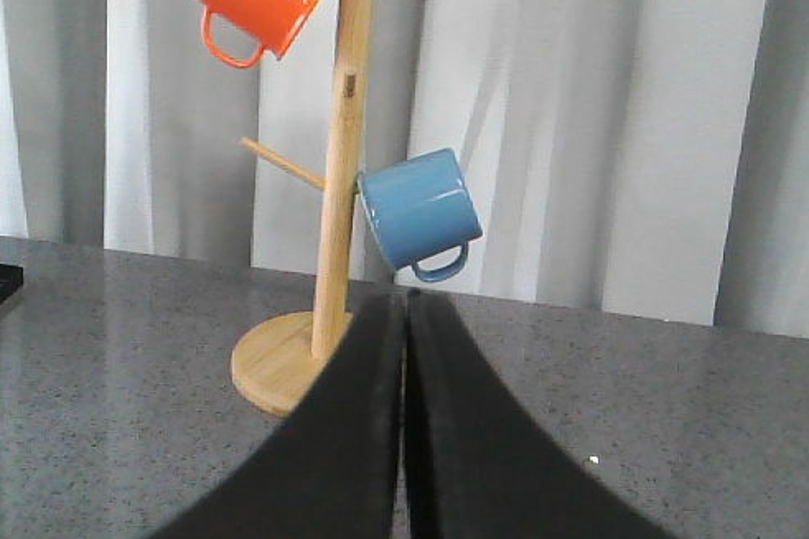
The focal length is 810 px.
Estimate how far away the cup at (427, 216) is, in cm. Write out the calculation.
Actual size: about 6.7 cm
Edge pixels: (374, 236), (470, 202)
Apparent size = sqrt((470 - 374)^2 + (236 - 202)^2) = 102 px
Depth = focal length * actual size / apparent size = 810 * 6.7 / 102 = 53.2 cm
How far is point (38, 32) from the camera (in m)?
0.702
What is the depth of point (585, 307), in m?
0.726
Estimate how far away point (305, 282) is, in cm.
70.9
